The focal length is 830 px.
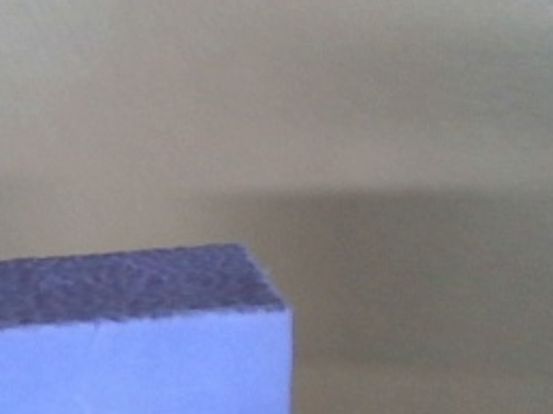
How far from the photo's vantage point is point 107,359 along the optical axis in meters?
0.118

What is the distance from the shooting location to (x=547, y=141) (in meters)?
0.315

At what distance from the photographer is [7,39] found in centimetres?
29.5

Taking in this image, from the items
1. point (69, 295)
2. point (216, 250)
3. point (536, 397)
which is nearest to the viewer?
point (69, 295)

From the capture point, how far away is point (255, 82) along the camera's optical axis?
0.304 m

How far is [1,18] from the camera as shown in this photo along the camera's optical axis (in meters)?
0.293

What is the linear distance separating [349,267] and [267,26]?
0.311 feet

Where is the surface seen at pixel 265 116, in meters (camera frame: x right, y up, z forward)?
(-0.005, 0.033, 0.307)

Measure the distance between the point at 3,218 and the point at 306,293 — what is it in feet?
0.395

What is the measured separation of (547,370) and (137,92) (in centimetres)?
19.1

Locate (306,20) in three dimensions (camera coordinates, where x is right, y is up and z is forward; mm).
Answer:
(10, 66, 300)

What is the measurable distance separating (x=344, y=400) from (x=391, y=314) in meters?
0.040

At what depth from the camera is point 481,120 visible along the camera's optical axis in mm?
312

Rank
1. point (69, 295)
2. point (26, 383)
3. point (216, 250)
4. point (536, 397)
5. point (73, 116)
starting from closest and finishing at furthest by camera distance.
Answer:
1. point (26, 383)
2. point (69, 295)
3. point (216, 250)
4. point (73, 116)
5. point (536, 397)

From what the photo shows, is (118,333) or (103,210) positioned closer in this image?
(118,333)

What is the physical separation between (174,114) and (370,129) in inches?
2.82

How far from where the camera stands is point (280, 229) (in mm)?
316

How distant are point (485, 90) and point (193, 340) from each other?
217mm

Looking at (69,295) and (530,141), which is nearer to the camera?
(69,295)

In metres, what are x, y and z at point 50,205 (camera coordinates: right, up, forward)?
(-0.087, 0.001, 0.309)

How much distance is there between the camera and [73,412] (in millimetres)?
117

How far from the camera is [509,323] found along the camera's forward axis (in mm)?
330

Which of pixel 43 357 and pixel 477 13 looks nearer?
pixel 43 357
